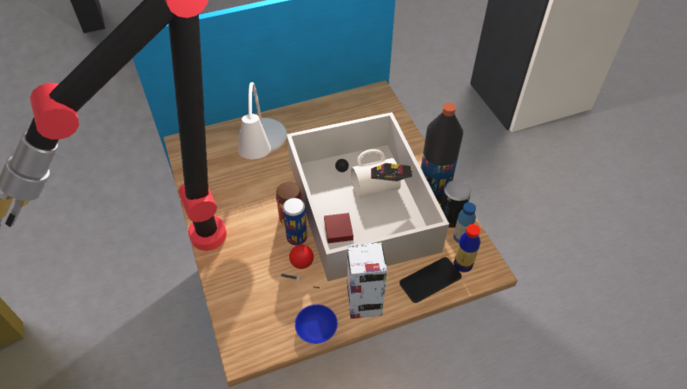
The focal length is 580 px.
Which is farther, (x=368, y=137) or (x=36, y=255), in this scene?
(x=36, y=255)

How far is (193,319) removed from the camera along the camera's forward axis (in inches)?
85.28

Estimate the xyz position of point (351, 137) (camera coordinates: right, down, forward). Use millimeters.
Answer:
(22, -160, 1636)

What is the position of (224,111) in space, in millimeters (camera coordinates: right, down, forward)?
(-356, -248, 1741)

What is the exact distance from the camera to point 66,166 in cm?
264.5

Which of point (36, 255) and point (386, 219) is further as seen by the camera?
point (36, 255)

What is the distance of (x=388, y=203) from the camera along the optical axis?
156.7 cm

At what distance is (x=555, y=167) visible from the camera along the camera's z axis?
264.4 centimetres

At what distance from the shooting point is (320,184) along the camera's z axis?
1.609 m

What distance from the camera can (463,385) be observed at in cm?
201.1

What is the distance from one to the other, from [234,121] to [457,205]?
2.427 feet

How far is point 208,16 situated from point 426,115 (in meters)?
1.557

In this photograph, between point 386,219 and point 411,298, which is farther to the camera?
point 386,219

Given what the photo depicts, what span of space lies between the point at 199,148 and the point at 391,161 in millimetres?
534

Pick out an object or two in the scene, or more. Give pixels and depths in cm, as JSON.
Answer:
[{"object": "box", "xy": [366, 280], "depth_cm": 122.6}, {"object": "bottle", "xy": [465, 220], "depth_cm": 141.8}]

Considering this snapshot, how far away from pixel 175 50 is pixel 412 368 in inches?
56.32

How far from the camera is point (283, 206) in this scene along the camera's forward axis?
1.397 m

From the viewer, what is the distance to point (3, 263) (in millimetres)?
2317
